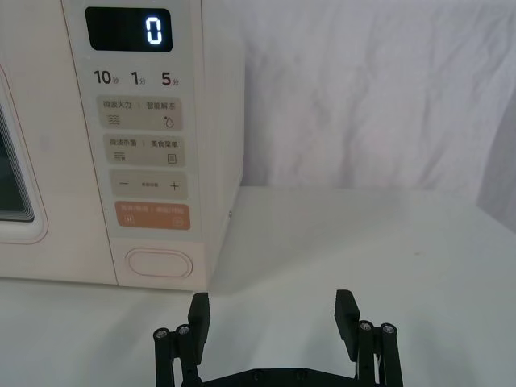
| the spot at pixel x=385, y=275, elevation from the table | 0.0 centimetres. |
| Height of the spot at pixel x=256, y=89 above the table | 14.3 centimetres. |
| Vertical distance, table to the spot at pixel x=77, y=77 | 18.8 centimetres. |
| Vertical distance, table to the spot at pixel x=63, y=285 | 0.0 centimetres. |
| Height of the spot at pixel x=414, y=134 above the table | 7.8 centimetres. |
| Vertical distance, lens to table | 21.0 centimetres. |
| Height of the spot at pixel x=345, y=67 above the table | 18.4 centimetres. |
